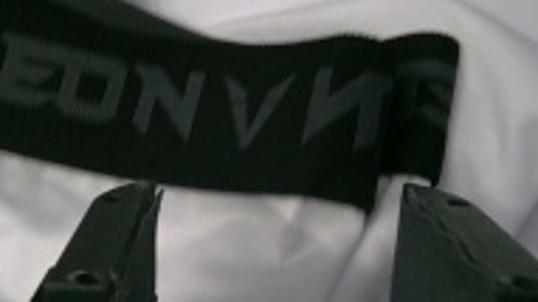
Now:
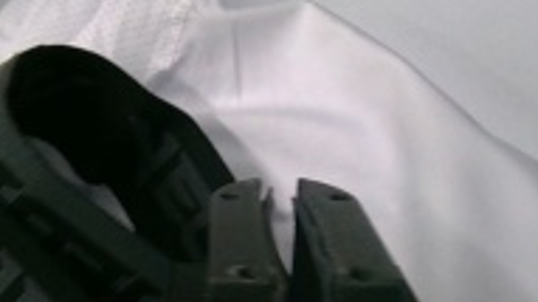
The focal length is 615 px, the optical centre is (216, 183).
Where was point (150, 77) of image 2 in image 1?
hidden
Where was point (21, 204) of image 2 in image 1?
moved
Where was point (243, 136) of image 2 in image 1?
hidden
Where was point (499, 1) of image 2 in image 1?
out of view
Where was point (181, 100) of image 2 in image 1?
hidden
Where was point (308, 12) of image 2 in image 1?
out of view
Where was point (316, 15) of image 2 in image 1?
out of view
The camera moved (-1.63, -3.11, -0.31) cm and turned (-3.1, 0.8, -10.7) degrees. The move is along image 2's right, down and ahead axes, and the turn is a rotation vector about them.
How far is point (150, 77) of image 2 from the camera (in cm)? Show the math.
Same point in image 1: hidden, so can't triangulate
Depth by eye ~ 19.6 cm
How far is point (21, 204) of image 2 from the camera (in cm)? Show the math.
Same point in image 1: it moved, so can't triangulate
Depth by eye ~ 12.1 cm
